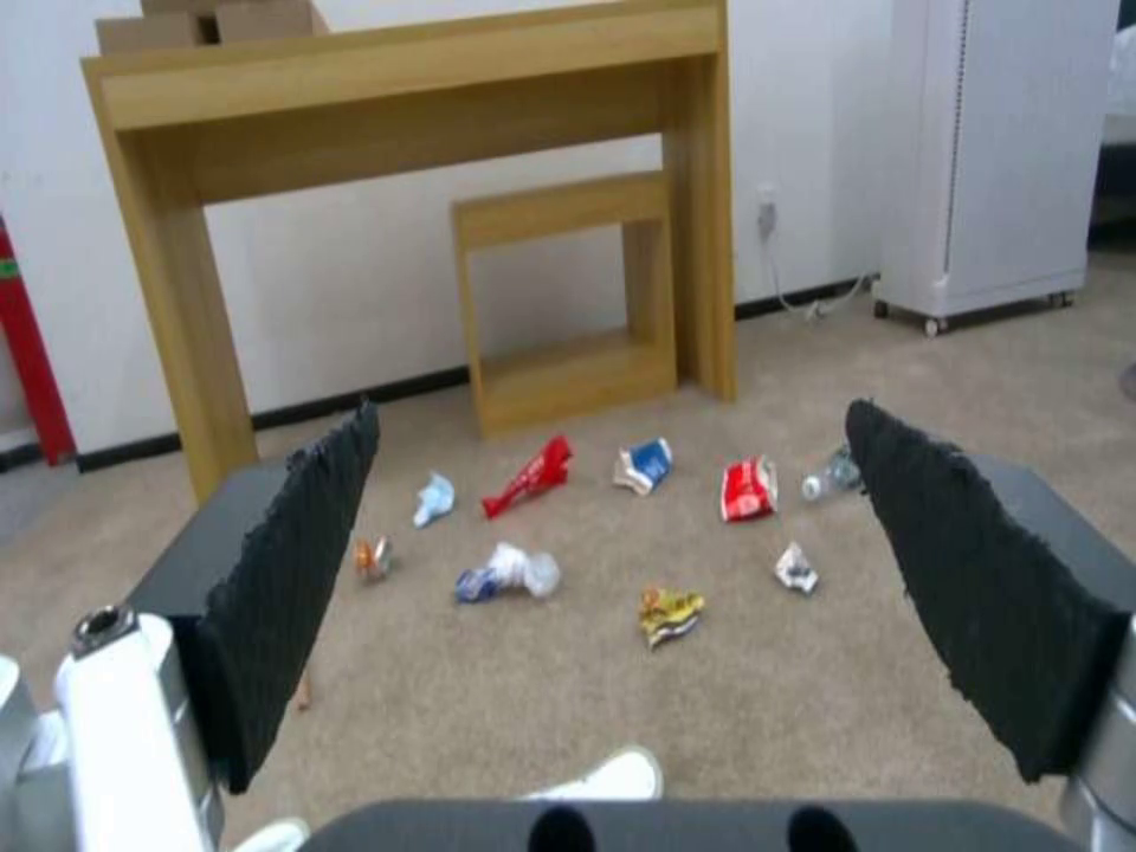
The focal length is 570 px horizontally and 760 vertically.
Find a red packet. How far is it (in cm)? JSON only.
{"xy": [747, 489], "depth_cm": 108.6}
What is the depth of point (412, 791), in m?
0.686
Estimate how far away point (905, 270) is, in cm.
184.4
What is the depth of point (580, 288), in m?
2.032
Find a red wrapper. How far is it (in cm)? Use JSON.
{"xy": [528, 475], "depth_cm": 123.3}
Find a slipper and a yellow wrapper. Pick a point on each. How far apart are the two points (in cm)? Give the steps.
Slipper: at (605, 775), depth ≈ 64.6 cm
Yellow wrapper: at (670, 612), depth ≈ 85.3 cm
Gap across the image ≈ 14.2 cm
Depth gap = 85.3 − 64.6 = 20.7 cm
Straight-line distance = √(gap across the image² + depth gap²) = √(14.2² + 20.7²) = 25.1 cm
